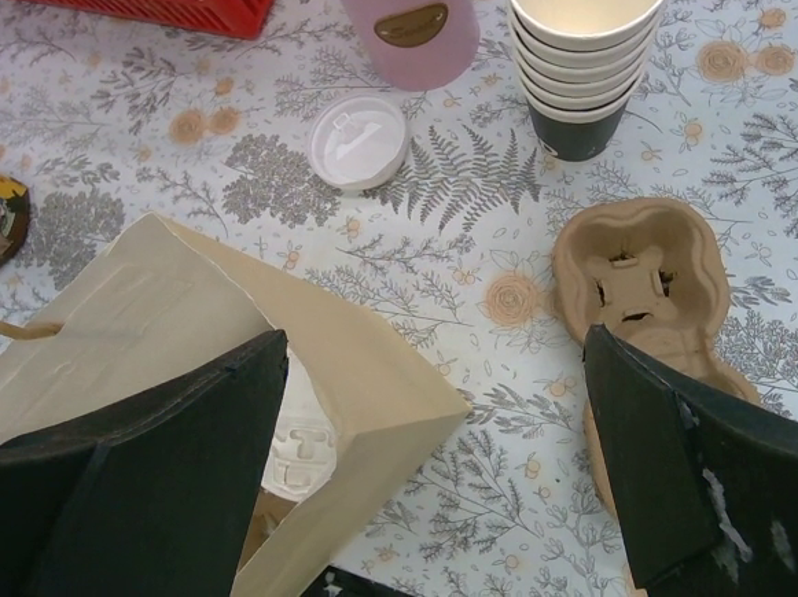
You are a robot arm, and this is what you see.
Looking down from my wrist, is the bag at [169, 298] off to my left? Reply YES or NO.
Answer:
YES
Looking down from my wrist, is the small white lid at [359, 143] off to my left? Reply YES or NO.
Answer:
YES
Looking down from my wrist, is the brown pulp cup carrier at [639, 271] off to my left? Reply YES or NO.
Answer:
NO
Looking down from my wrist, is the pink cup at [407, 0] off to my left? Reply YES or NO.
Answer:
YES
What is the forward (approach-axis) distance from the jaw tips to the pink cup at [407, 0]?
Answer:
31.8 cm
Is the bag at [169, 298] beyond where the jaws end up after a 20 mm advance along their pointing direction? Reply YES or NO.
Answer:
YES
